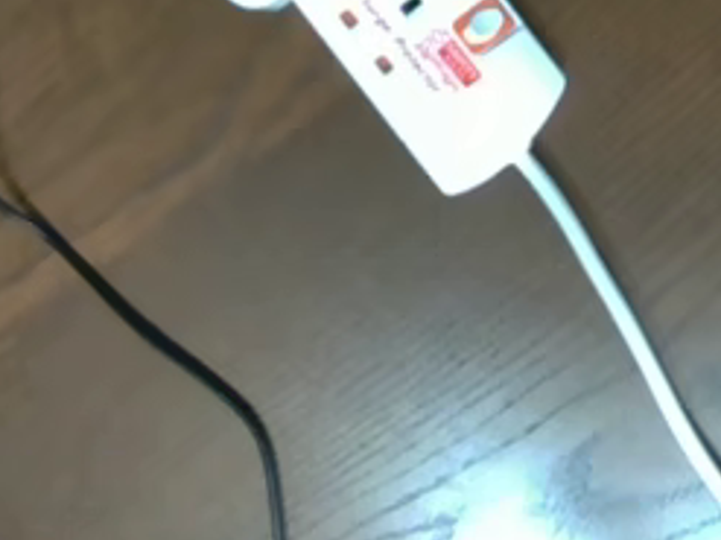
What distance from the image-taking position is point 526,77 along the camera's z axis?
358mm

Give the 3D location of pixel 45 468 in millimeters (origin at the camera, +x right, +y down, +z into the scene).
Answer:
(-144, 90, 451)

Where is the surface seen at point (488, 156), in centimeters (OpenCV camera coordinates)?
(5.0, -4.5, 36.4)

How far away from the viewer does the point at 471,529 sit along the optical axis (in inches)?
16.71

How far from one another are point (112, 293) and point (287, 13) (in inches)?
5.75

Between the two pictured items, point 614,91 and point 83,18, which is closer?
point 614,91

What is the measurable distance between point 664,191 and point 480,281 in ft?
0.28

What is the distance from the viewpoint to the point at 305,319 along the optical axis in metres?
0.42

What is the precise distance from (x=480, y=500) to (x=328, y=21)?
21.5cm

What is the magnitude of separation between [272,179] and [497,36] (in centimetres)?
11.4

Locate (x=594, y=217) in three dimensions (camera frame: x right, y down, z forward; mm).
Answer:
(97, -22, 389)

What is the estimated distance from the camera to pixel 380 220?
0.40 m

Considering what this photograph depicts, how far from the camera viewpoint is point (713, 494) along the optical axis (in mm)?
404

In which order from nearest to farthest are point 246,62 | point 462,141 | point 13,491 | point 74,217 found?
1. point 462,141
2. point 246,62
3. point 74,217
4. point 13,491

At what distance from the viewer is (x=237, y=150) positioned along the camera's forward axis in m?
0.41

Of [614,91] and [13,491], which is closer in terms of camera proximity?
[614,91]

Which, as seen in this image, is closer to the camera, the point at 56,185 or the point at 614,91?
the point at 614,91

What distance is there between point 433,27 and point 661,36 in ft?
0.31

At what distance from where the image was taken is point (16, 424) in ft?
1.47

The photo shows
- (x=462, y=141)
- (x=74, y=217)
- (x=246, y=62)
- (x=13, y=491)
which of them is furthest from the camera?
(x=13, y=491)

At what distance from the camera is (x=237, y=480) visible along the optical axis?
437 mm

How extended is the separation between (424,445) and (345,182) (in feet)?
0.39

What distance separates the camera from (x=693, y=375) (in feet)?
1.30
